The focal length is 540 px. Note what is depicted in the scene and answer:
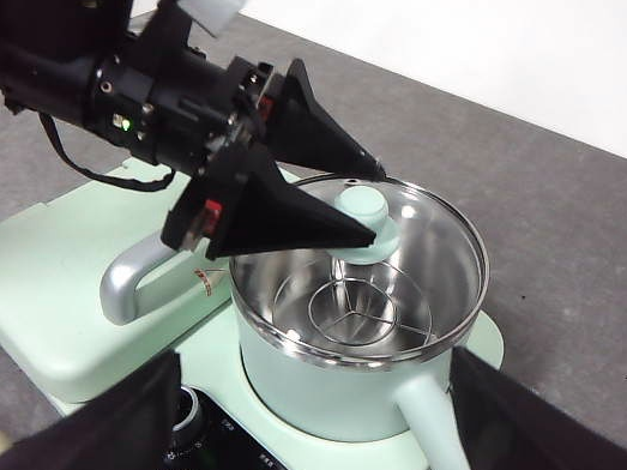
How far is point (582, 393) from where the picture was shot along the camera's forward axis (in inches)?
16.87

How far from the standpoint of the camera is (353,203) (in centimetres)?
30.3

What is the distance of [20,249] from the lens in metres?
0.410

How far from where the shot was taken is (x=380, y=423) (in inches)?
12.66

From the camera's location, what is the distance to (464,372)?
0.359ft

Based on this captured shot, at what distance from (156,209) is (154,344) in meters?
0.124

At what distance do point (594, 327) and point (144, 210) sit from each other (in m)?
0.400

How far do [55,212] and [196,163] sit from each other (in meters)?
0.237

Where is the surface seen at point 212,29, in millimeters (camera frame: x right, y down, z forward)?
(-45, -93, 244)

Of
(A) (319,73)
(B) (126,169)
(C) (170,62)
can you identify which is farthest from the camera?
(A) (319,73)

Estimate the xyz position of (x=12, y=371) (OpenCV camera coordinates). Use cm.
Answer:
(-23.9, 10.8, 43.3)

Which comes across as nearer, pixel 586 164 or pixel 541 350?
pixel 541 350

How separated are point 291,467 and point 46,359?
0.168 m

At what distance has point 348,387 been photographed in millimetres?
294

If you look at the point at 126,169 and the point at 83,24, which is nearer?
the point at 83,24

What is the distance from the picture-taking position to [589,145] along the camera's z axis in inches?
26.89

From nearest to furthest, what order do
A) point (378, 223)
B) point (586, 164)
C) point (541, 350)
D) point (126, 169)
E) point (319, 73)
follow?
point (378, 223), point (541, 350), point (126, 169), point (586, 164), point (319, 73)

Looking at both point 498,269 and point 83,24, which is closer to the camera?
point 83,24

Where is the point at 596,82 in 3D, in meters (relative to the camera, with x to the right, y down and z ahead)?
(0.337, -0.182, 0.647)

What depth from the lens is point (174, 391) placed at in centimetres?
11.6

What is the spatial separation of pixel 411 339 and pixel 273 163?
0.166 metres

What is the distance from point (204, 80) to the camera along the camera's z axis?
0.260 metres

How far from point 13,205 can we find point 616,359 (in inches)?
23.67
